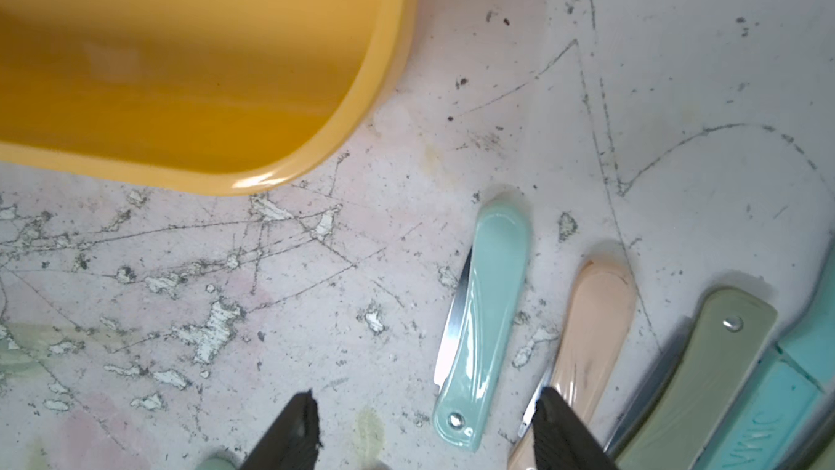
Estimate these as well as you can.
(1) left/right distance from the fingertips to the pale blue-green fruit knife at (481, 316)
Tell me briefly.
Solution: For the pale blue-green fruit knife at (481, 316): 2.3 cm right.
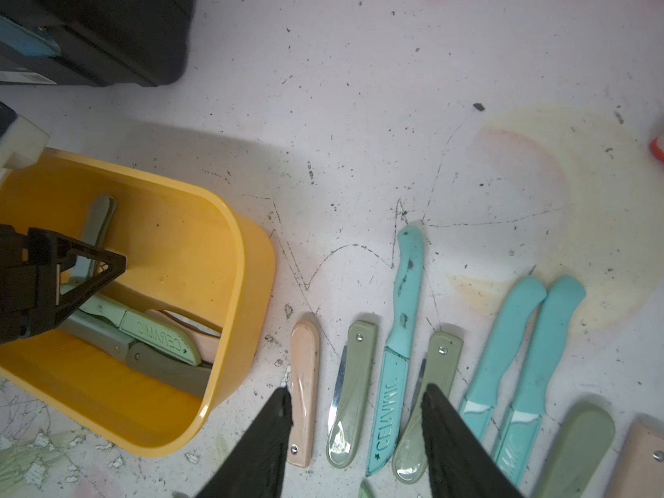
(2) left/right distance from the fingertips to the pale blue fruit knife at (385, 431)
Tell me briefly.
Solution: For the pale blue fruit knife at (385, 431): 2.3 cm right.
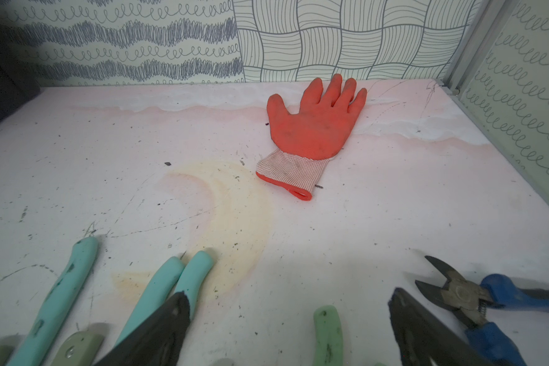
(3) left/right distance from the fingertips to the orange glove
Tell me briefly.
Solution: For the orange glove: 2.7 cm right.
